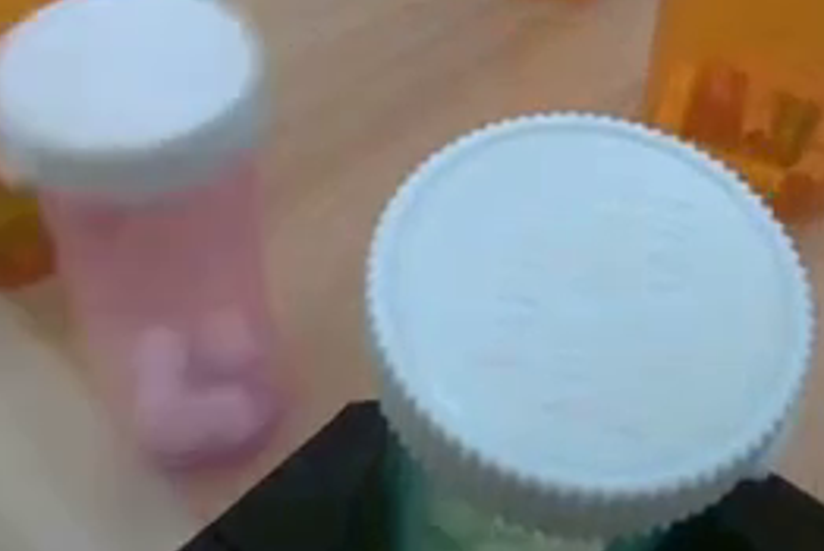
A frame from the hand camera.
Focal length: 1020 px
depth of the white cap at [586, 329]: 2.8 inches
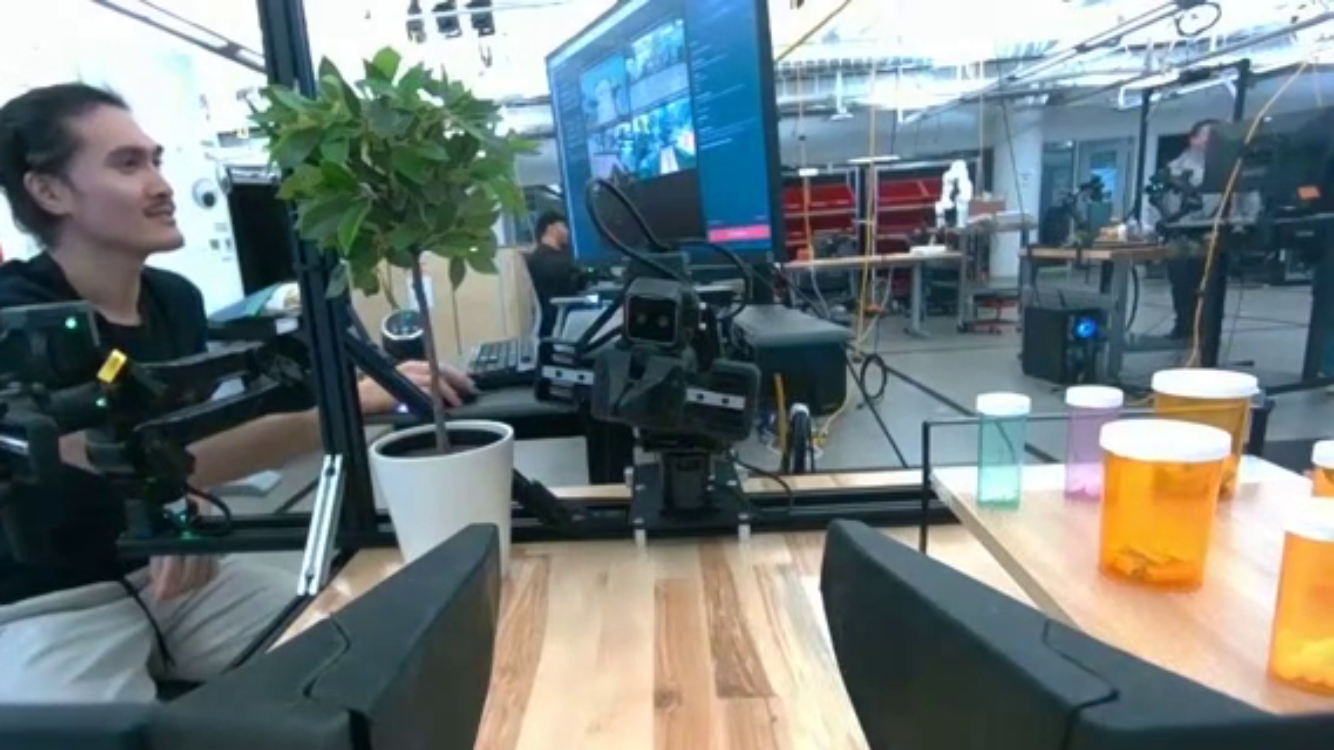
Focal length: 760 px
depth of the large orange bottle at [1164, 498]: 12.4 inches
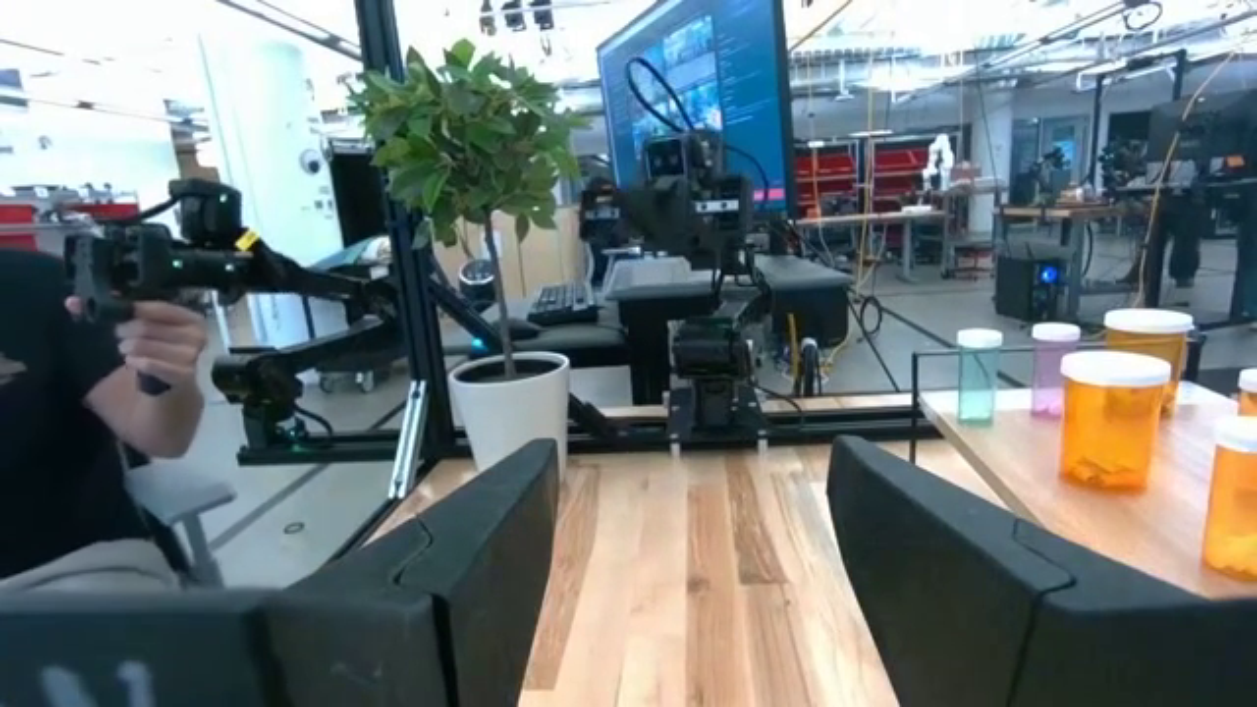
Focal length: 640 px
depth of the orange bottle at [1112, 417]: 12.4 inches
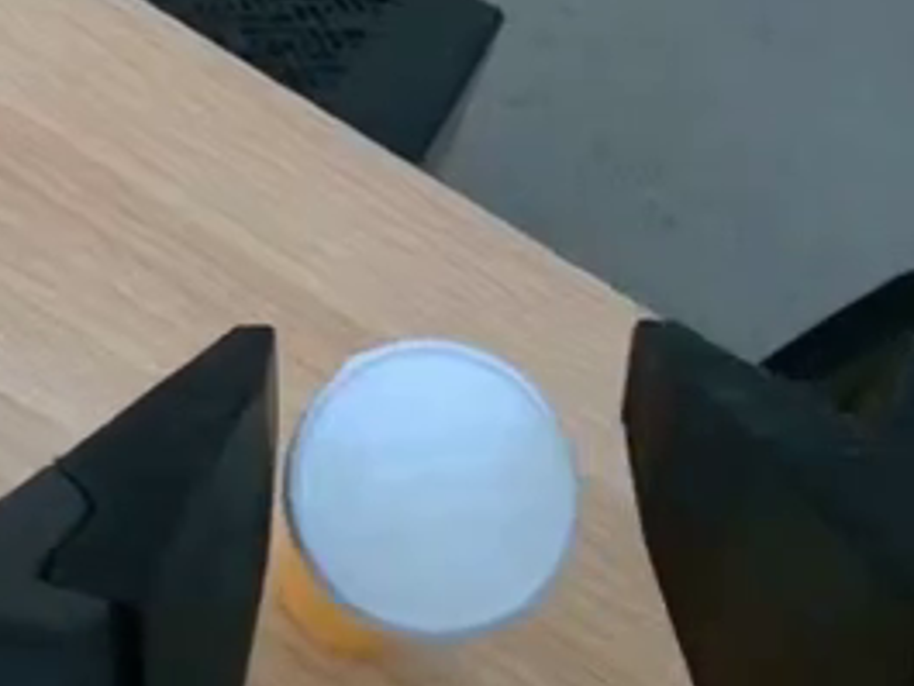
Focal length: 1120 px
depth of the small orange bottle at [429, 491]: 3.9 inches
